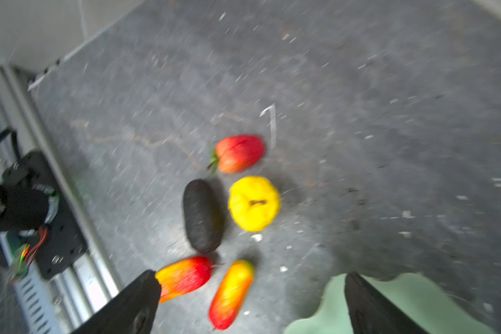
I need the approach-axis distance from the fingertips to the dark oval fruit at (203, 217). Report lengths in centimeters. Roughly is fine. Approximately 13 centimeters.
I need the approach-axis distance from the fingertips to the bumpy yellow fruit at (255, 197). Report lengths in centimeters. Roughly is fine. Approximately 13 centimeters.
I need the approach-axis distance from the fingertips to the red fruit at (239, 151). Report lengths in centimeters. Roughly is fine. Approximately 18 centimeters.
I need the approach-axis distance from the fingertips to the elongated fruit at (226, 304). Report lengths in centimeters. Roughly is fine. Approximately 7 centimeters.
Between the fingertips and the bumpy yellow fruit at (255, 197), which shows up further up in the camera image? The bumpy yellow fruit at (255, 197) is further up in the camera image.
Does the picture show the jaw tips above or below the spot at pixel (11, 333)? In the picture, the jaw tips are above the spot at pixel (11, 333).
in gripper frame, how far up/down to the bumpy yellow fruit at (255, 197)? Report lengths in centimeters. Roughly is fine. Go 4 centimeters down.
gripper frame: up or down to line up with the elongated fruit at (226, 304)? The gripper should go down.
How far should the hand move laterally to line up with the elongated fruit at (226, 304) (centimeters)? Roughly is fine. About 3 centimeters to the left.
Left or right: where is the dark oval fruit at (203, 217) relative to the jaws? Pretty sure it's left.
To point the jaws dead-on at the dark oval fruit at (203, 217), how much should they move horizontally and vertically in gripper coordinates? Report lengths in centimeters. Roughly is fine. It's 6 centimeters to the left and 7 centimeters down in the gripper's frame.
